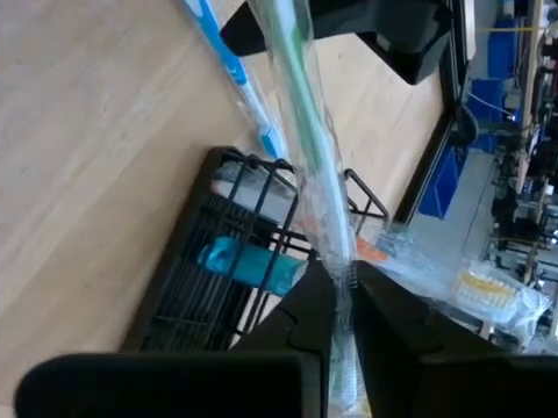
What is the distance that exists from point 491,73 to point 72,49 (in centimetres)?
399.3

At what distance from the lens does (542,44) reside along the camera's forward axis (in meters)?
1.963

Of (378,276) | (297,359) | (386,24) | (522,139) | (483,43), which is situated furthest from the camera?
(483,43)

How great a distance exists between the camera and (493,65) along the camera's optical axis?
334.6 centimetres

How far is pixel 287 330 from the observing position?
0.064m

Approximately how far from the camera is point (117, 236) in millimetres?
201

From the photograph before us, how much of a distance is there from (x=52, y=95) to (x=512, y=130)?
2.998m

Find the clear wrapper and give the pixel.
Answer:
(336,238)

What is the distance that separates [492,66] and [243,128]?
3900 mm

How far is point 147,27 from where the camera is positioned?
0.632ft

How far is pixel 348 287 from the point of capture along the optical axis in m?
0.093

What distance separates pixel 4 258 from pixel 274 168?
0.433 feet

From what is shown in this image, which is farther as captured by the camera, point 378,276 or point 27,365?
point 27,365

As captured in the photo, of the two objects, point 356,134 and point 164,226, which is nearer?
point 164,226

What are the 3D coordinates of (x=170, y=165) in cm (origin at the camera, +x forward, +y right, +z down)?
(21.8, -6.1, -2.5)

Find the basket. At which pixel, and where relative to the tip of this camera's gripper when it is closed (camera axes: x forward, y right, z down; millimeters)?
(224, 289), offset (156, -55, 37)

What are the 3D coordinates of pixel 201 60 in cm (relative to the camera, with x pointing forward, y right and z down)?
(22.2, -4.5, -8.6)

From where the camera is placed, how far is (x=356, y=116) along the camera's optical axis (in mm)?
382

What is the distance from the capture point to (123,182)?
198 millimetres
